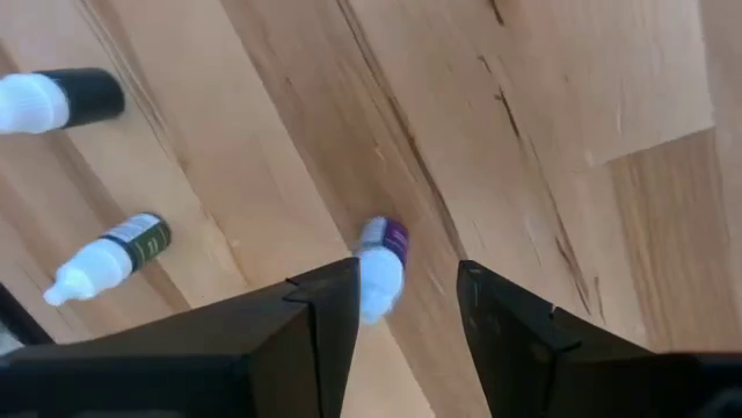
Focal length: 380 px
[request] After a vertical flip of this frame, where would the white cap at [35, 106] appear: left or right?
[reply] left
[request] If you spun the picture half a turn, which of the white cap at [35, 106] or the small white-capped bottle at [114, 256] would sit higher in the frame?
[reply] the small white-capped bottle
